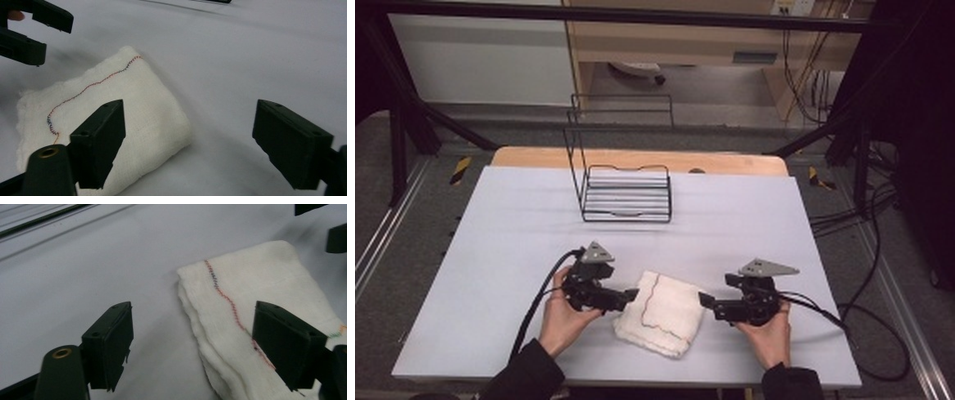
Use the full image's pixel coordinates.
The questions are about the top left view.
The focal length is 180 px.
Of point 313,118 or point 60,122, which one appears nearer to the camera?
point 313,118

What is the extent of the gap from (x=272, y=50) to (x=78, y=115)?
0.19 m

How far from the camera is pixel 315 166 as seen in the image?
2.46 inches

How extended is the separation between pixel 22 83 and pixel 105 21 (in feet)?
0.49

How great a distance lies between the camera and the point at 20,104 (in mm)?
198

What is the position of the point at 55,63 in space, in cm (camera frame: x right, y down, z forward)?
(-16.9, -5.0, 25.3)

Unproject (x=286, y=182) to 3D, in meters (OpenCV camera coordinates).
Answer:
(0.070, 0.053, 0.110)

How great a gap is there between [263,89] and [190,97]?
0.06m

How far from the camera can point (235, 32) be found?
0.660ft

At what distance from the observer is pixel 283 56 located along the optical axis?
0.543ft

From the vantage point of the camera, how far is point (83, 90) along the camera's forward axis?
179mm

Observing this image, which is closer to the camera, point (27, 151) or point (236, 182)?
point (236, 182)

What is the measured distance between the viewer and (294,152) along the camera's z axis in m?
0.07

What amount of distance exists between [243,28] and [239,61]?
0.05m

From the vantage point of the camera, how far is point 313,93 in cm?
13.8

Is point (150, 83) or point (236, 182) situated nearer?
point (236, 182)

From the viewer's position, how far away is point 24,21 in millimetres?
375
